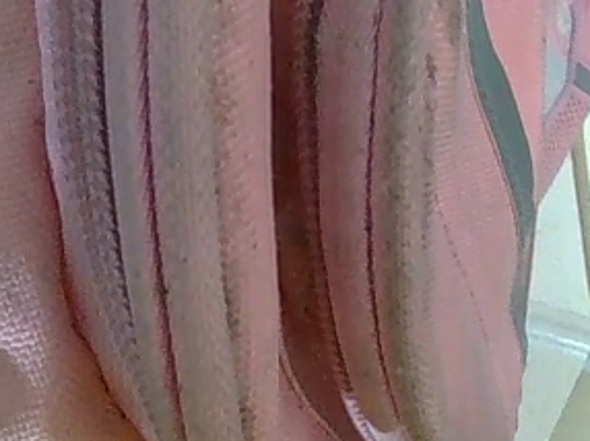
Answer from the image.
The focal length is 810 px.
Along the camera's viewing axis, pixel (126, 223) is 3 inches out.
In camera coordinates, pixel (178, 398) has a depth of 3 inches.
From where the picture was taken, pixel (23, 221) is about 3 inches away.
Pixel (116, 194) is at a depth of 3 inches.
